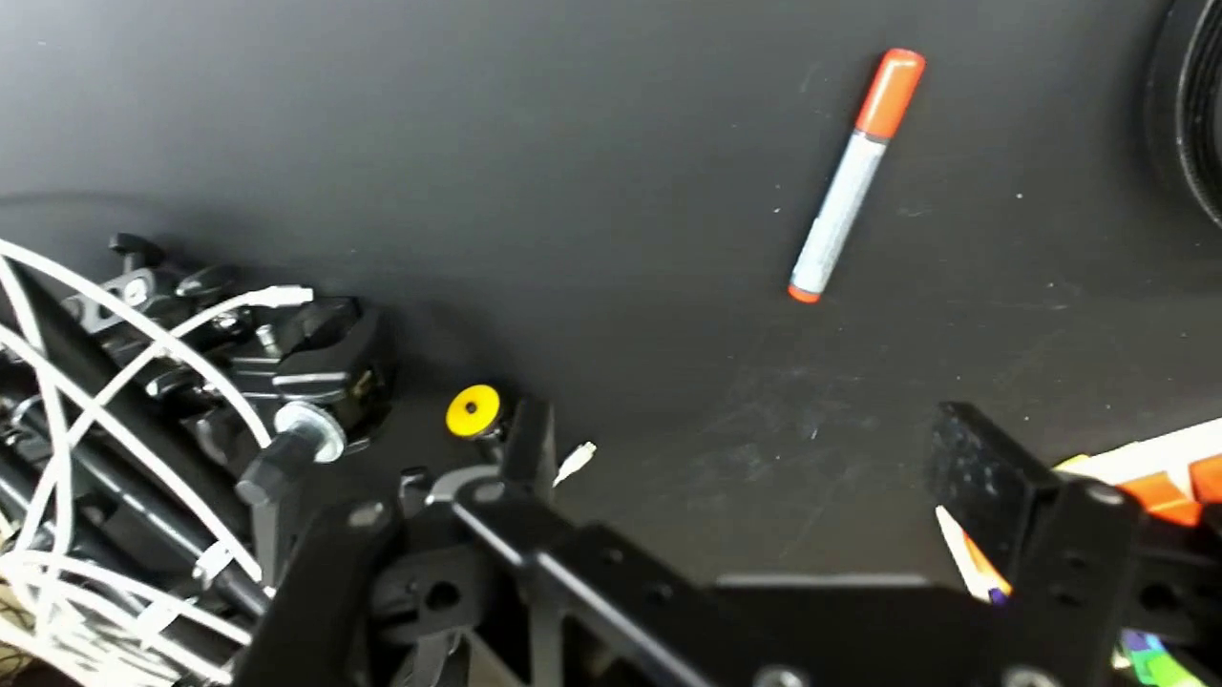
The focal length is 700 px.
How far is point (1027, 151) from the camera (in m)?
0.344
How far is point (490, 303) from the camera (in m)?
0.414
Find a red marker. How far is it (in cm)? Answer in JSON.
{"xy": [901, 68], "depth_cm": 30.8}
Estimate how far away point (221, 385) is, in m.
0.355
